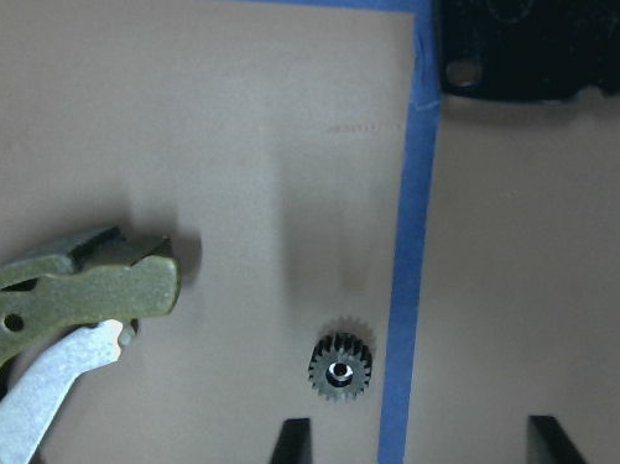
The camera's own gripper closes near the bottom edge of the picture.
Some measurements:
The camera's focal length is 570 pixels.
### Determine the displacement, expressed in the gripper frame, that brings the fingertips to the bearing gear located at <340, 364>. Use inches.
The move is 1.0 in left, 0.3 in up and 1.7 in forward.

